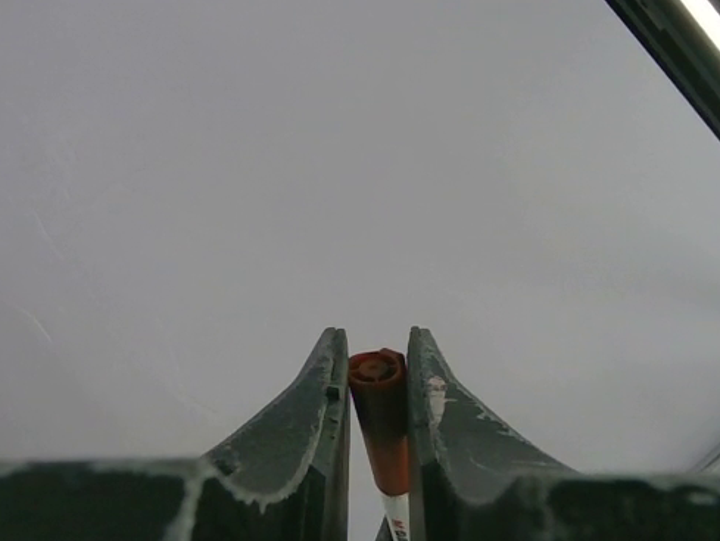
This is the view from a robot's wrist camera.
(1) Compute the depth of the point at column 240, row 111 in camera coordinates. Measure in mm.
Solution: Roughly 743 mm.
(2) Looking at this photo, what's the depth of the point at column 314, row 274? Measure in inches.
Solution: Maybe 29.4 in.
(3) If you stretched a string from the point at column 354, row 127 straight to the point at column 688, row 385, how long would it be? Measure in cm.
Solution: approx 50.6 cm
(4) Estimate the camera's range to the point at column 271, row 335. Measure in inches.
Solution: Somewhere near 29.5 in.
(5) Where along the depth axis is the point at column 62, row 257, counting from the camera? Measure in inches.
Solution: The depth is 29.4 in.
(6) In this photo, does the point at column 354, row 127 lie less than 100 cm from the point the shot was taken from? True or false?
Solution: True.
